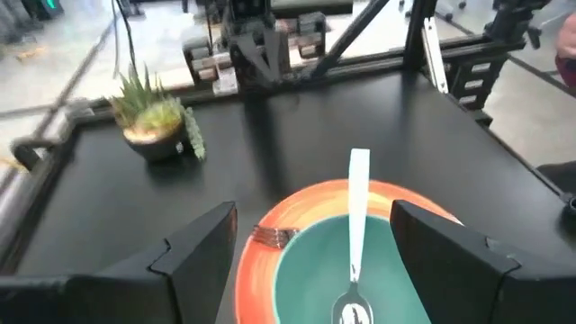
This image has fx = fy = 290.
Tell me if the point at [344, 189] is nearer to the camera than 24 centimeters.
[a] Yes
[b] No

b

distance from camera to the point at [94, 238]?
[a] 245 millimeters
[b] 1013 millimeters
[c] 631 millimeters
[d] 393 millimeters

d

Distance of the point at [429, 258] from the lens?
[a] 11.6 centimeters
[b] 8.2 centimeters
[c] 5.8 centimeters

b

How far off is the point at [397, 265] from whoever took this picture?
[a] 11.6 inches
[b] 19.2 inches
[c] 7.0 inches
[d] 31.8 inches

a

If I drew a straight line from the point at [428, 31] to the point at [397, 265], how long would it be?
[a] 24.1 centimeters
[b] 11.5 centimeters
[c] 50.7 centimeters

c

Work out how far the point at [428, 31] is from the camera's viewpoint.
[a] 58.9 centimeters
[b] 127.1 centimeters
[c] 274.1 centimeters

a

